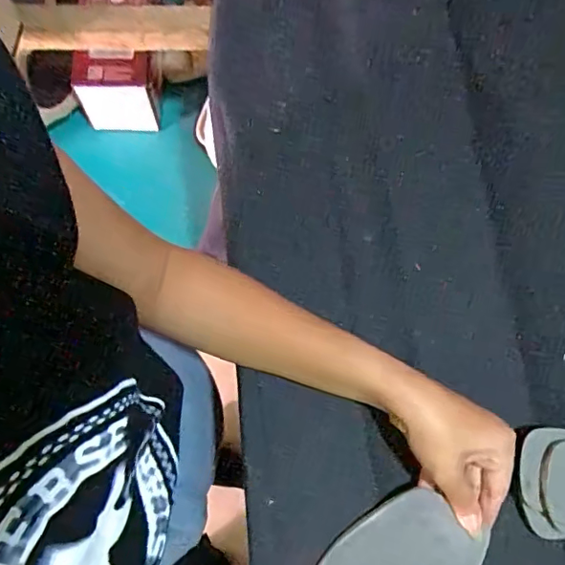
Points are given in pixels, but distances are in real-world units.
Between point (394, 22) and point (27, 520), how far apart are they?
51.3 cm

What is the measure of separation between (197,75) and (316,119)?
0.27 metres

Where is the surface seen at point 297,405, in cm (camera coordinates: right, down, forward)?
(1.1, 9.3, 39.4)

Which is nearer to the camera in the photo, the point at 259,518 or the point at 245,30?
the point at 259,518

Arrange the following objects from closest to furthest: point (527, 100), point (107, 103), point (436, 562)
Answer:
1. point (436, 562)
2. point (527, 100)
3. point (107, 103)

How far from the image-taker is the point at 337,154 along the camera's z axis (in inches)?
23.22

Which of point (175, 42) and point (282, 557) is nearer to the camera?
point (282, 557)

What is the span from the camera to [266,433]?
15.38 inches

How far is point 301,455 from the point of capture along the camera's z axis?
1.269 ft

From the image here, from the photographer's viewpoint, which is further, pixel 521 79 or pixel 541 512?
pixel 521 79

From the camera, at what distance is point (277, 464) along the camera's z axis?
385mm

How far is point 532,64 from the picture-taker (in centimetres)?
51.3

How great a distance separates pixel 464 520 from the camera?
354 mm

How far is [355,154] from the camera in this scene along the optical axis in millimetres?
586

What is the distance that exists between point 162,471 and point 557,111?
450 mm

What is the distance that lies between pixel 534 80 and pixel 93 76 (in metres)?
0.49

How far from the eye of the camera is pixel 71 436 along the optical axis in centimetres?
22.3

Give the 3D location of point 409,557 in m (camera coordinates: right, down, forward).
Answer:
(0.089, 0.193, 0.359)

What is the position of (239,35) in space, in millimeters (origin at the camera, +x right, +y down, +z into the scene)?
(-43, -242, 569)

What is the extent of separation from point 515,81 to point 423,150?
0.10m

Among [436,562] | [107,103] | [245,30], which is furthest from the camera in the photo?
[107,103]

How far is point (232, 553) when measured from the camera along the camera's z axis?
1147mm

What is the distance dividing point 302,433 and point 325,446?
0.02 metres
